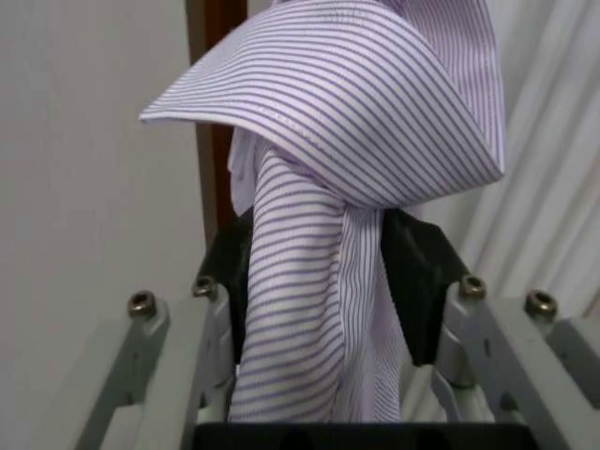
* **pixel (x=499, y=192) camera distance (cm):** 40.8
